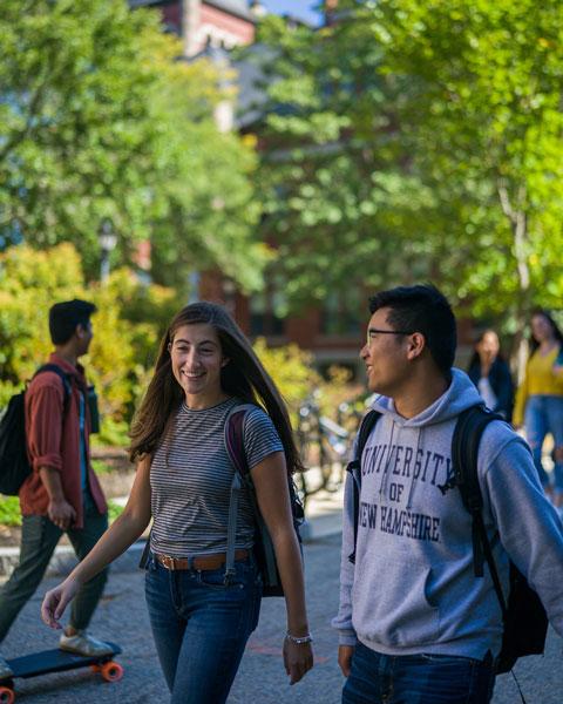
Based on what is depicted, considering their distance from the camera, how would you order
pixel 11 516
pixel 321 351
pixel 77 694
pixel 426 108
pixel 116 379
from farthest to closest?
pixel 321 351
pixel 426 108
pixel 116 379
pixel 11 516
pixel 77 694

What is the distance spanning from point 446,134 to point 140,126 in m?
8.64

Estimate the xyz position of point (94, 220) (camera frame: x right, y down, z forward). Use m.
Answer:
(-4.60, -3.24, 27.70)

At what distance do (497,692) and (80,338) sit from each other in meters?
2.75

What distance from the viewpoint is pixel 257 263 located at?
39.4 meters

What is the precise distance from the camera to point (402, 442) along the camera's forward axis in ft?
9.98

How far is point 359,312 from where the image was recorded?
42469mm

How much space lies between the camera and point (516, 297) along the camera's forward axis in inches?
830

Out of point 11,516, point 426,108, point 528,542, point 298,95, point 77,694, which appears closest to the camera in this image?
point 528,542

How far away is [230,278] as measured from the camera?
156ft

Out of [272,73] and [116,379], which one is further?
[272,73]

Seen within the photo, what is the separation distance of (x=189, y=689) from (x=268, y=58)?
128 feet

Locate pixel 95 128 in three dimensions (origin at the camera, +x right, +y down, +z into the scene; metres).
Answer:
(-4.24, -5.09, 25.69)

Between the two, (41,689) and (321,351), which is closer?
(41,689)

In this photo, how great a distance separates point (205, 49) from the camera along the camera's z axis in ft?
152

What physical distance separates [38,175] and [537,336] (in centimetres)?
1735

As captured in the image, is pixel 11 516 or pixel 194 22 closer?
pixel 11 516

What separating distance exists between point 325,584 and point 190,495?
5.01m

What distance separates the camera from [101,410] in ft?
53.8

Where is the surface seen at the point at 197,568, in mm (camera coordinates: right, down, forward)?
(-260, 671, 3496)

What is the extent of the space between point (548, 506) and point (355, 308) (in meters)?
37.5

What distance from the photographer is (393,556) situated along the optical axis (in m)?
2.98

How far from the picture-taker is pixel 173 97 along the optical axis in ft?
119
